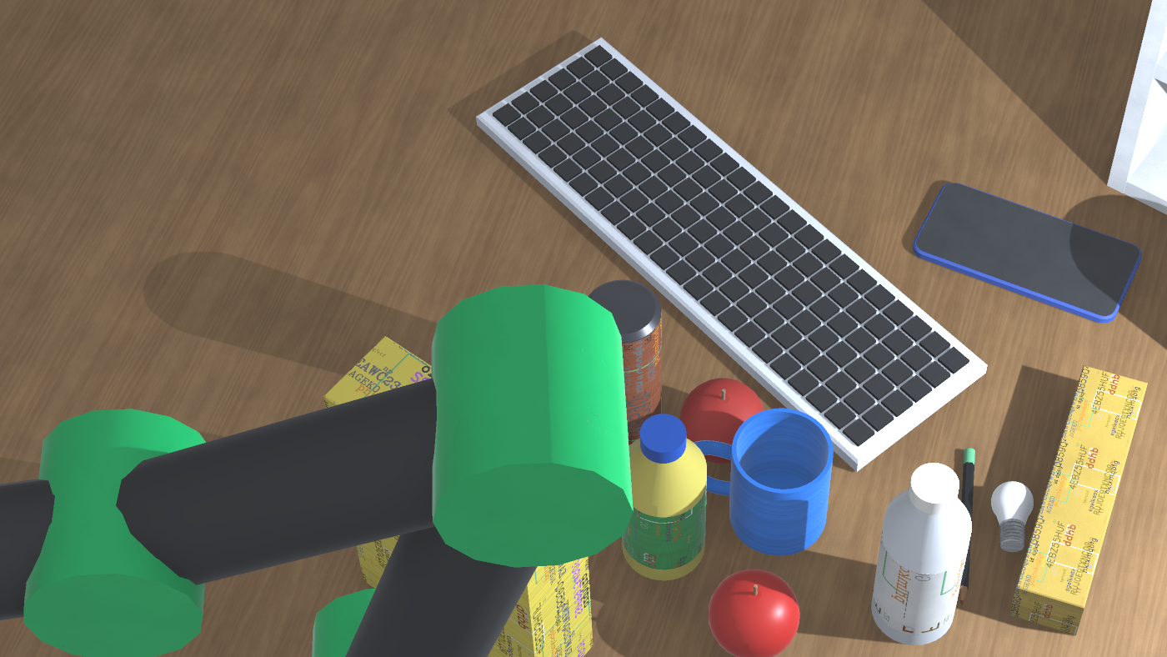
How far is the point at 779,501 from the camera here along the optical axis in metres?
1.497

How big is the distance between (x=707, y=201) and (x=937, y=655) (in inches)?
16.07

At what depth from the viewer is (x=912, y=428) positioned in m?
1.608

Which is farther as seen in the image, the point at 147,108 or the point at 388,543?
the point at 147,108

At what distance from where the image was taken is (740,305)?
166.1cm

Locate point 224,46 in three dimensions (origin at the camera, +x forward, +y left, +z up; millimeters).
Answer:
(1856, 296, 233)

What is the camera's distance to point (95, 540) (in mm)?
1147

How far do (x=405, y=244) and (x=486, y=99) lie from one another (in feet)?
0.520

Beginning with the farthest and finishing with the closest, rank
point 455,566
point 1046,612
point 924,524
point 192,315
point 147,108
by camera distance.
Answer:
point 147,108
point 192,315
point 1046,612
point 924,524
point 455,566

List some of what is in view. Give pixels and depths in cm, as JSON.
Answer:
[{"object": "bulb", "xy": [1012, 514], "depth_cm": 154.1}, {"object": "keyboard", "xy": [733, 252], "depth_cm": 169.1}]

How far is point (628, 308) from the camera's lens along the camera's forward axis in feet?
4.976

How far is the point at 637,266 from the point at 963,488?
301 mm

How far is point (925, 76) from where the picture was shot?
181.2cm

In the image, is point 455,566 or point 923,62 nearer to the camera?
point 455,566

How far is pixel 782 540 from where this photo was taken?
1.538m

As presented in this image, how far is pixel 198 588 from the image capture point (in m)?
1.173

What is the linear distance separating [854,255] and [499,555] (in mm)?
683

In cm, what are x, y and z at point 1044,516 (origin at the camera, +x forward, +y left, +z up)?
(152.1, -31.2, -12.7)
